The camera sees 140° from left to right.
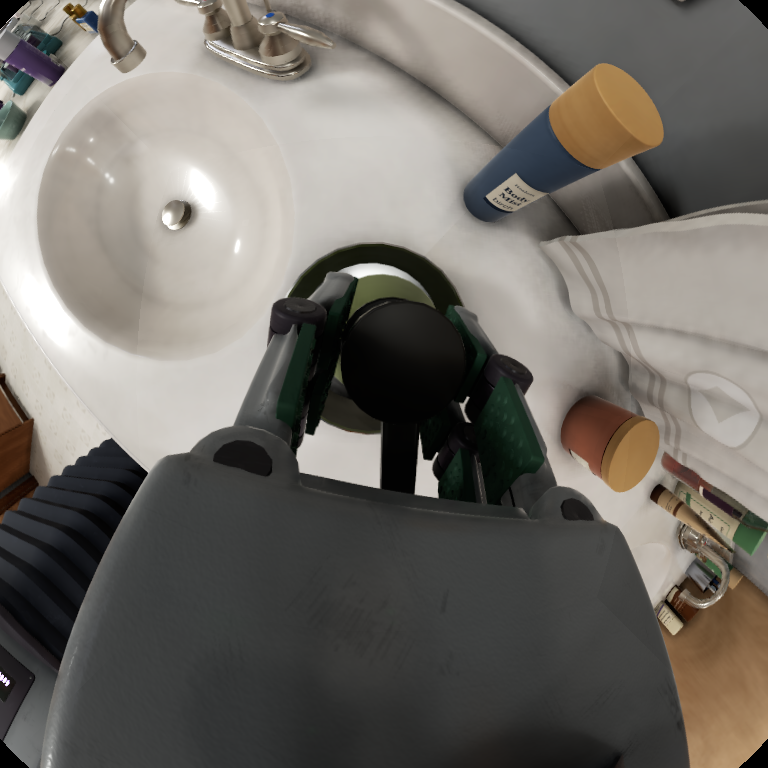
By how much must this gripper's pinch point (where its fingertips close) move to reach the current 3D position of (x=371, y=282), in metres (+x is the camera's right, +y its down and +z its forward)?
(-0.008, -0.043, 0.031)

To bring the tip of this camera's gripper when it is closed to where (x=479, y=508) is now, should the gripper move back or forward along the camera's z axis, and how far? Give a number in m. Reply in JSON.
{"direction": "back", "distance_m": 0.081}

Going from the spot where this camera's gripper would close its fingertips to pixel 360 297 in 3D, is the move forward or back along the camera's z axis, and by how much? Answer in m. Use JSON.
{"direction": "forward", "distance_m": 0.022}

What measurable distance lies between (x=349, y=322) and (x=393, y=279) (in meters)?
0.056

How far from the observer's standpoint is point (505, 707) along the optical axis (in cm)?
1.8

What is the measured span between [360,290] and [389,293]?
0.017m

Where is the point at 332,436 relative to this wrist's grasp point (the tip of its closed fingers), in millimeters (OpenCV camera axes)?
(-51, 61, 170)

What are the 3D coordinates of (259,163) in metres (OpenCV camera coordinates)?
(-0.142, -0.251, 0.278)

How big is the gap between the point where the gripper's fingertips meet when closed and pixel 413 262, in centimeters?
12.5

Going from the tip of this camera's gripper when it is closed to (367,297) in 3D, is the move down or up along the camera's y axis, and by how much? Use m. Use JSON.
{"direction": "up", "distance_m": 0.031}

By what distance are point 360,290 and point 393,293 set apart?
0.018 m

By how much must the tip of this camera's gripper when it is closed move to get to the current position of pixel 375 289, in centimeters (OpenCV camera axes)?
(-0.6, -3.7, 2.4)

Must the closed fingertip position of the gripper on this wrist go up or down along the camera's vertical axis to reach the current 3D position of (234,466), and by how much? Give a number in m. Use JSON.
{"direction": "down", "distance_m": 0.021}

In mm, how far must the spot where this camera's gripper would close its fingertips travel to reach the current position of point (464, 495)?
64

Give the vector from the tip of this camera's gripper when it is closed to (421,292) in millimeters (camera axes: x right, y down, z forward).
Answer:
(19, -40, 40)

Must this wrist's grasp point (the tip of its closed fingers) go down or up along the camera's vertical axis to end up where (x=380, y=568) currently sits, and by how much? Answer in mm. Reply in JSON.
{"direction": "down", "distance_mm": 30}

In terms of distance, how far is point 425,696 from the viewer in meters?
0.019

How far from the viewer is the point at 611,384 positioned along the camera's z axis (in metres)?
0.314

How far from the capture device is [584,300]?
24.0cm

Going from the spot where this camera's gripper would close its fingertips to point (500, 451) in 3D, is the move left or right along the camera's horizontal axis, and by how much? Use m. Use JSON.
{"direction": "right", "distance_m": 0.027}
